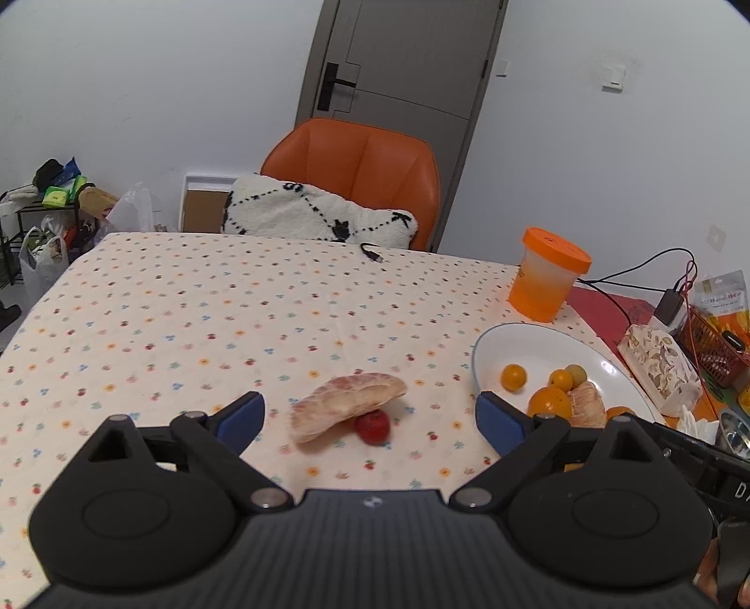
Operator: State whether the red berry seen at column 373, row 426 lies to the right or left of the white plate seen at column 543, row 350 as seen in the image.
Robot: Left
Operator: Is the red berry more than 4.7 cm wide? Write 1 for yes and 0 for no.
Robot: 0
Operator: Is the red berry closer to the camera than the white plate seen at column 543, row 350? Answer closer if so, farther if not.
Robot: Closer
